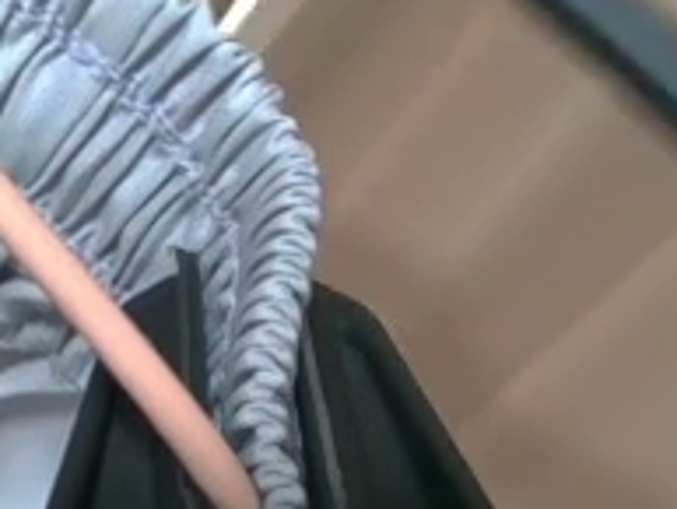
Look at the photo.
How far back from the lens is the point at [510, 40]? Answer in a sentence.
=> Along the camera's viewing axis, the point at [510, 40] is 59.5 centimeters out.
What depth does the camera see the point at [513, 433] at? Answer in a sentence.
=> The distance from the camera to the point at [513, 433] is 65.4 centimeters.
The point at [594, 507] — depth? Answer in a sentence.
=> Seen from the camera, the point at [594, 507] lies at a depth of 65.4 centimeters.
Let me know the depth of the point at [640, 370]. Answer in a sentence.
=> Seen from the camera, the point at [640, 370] lies at a depth of 62.1 centimeters.
